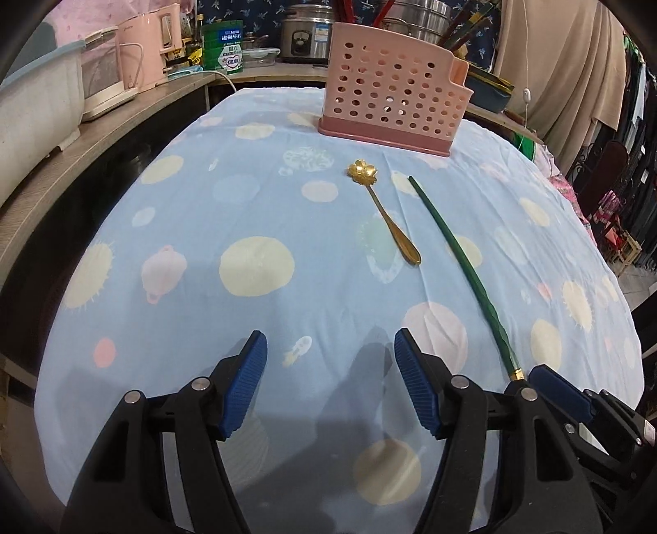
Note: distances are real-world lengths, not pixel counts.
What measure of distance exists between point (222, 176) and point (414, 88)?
0.23 m

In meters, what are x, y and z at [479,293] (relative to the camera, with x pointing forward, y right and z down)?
(0.153, 0.105, 0.019)

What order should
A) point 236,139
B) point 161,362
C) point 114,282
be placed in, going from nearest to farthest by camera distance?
point 161,362, point 114,282, point 236,139

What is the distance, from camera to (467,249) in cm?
18.1

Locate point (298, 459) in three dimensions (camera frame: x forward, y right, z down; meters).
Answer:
(0.088, -0.014, 0.086)

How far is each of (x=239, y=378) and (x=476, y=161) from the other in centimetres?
38.7

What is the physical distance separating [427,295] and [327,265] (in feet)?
0.22

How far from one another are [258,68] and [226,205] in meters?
0.75

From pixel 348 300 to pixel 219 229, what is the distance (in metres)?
0.10

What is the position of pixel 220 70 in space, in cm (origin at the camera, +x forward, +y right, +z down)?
(48.4, -29.5, -53.4)

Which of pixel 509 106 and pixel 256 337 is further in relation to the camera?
pixel 509 106

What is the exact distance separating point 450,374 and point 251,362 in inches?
3.11

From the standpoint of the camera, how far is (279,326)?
0.421 ft

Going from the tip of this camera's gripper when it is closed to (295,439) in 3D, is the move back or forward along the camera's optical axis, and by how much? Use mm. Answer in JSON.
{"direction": "back", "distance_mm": 36}

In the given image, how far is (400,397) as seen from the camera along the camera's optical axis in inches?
4.37

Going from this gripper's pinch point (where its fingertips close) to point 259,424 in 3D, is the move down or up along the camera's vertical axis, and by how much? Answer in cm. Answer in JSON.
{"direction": "down", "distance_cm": 3.7}

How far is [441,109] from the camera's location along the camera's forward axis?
24.7cm

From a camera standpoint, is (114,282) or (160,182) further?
(160,182)

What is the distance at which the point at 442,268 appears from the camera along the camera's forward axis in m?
0.17

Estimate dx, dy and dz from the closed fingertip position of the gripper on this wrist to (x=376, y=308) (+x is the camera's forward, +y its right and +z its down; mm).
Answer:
(11, 27, -11)

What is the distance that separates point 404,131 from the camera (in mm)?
273

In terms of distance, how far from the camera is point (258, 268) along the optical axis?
0.15 metres

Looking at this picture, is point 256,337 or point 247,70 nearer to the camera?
point 256,337

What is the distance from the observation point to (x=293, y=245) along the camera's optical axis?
163 mm

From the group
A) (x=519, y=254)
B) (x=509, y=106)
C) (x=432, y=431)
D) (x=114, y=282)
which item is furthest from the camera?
(x=509, y=106)

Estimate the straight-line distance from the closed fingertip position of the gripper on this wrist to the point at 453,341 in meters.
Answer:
0.07

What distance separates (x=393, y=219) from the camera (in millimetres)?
192
